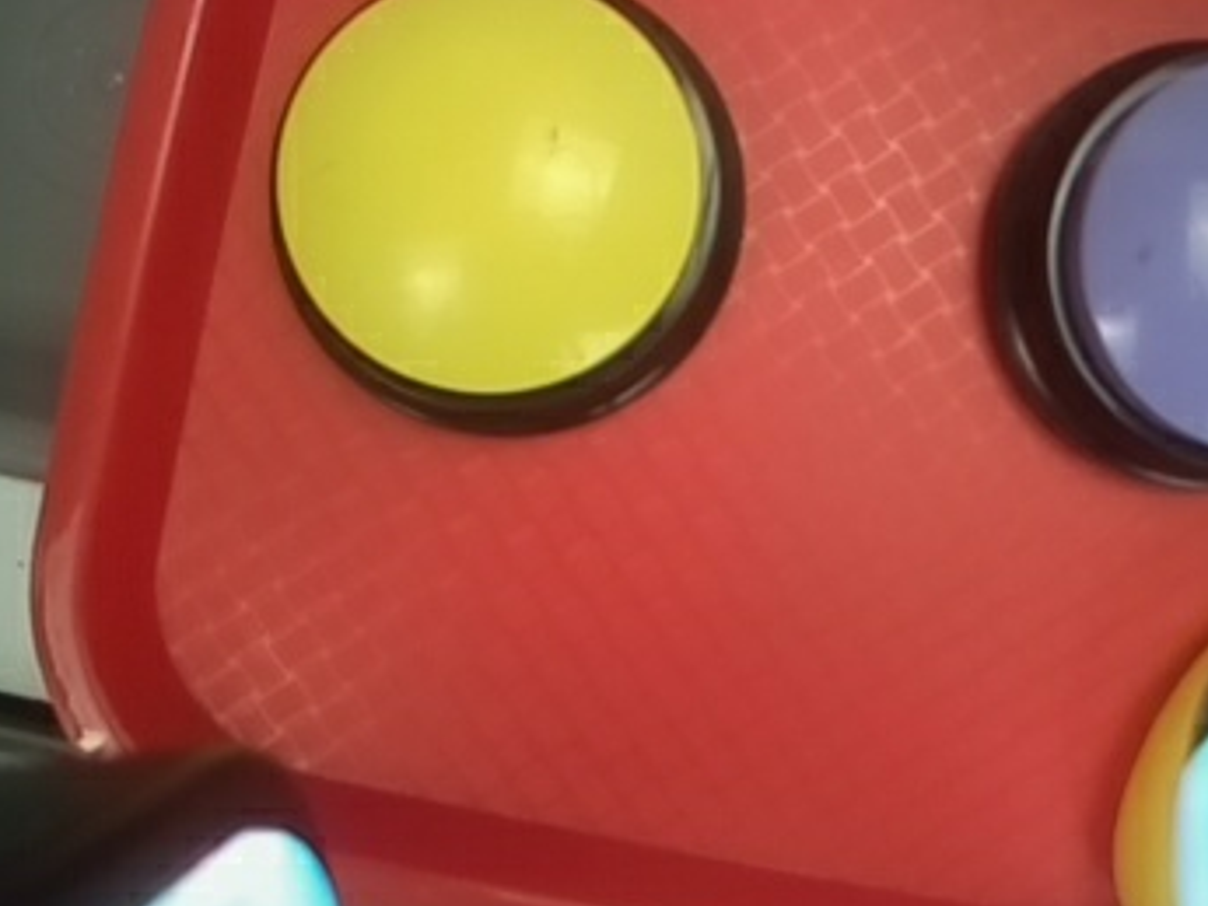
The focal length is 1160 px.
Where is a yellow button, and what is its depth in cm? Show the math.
Pixel: (505, 152)
Edge pixels: (279, 176), (734, 207)
Apparent size = sqrt((734 - 279)**2 + (207 - 176)**2) = 456 px
True size ~ 7.5 cm
Depth = focal length * true size / apparent size = 1160 * 7.5 / 456 = 19.1 cm
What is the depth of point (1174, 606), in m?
0.235
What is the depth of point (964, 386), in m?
0.229
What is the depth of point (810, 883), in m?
0.229
